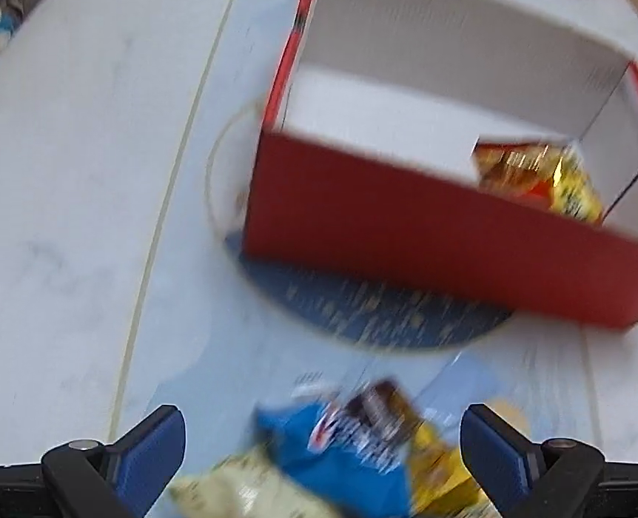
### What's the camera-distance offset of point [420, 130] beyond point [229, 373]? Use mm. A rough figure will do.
140 millimetres.

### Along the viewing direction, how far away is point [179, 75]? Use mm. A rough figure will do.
418 millimetres.

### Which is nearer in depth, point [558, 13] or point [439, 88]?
Point [439, 88].

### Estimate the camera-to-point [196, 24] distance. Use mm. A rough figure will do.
462 millimetres.

